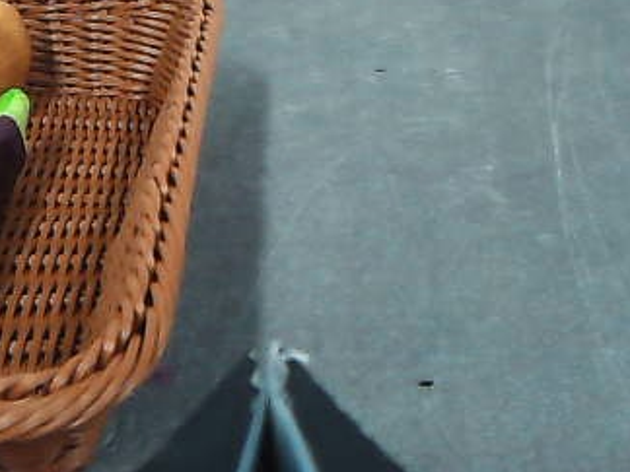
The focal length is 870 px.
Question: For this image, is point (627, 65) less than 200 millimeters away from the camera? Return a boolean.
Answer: False

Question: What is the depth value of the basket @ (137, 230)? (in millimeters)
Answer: Depth: 258 millimeters.

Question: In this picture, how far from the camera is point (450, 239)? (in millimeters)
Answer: 364 millimeters, roughly.

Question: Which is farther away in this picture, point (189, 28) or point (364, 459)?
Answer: I'd go with point (189, 28).

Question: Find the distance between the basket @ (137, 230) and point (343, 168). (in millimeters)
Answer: That's roughly 166 millimeters.

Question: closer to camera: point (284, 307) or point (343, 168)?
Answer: Point (284, 307) sits closer.

